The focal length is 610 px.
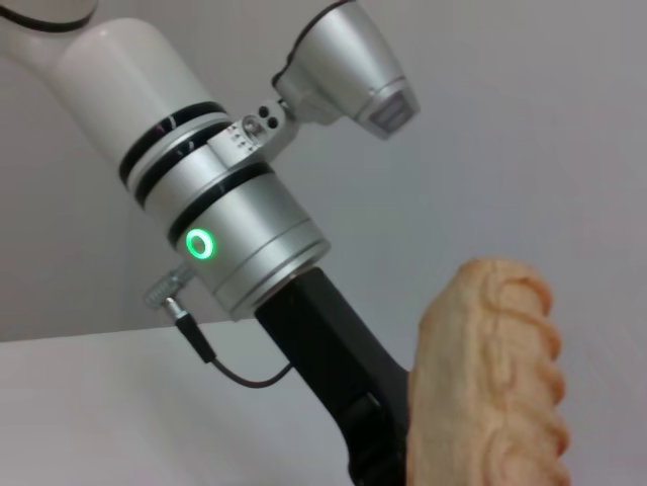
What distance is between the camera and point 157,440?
0.513 m

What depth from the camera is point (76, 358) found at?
61.2 cm

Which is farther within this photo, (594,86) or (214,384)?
(214,384)

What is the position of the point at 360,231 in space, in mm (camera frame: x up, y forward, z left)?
(14, 656, -32)

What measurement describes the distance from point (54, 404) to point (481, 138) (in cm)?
43.4

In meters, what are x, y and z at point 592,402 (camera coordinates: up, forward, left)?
(-0.115, 0.451, -0.191)

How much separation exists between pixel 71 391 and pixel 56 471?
0.109 metres

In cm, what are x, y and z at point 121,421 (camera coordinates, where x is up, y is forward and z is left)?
(-15.2, 53.0, 17.9)

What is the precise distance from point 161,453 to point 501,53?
430mm

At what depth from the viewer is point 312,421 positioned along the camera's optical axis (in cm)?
57.1

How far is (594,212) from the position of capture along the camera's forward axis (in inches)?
17.40

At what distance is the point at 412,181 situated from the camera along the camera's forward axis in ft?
1.916

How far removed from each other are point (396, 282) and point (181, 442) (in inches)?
9.83

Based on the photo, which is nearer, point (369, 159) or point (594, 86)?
point (594, 86)

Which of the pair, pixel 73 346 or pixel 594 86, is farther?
pixel 73 346

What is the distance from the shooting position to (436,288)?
1.866ft

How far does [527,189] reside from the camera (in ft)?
1.572

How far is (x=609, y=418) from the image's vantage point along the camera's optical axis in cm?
44.2

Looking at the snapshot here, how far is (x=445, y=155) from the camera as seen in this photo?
21.58 inches

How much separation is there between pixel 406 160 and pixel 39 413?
15.56 inches

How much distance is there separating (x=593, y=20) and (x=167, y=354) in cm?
49.6
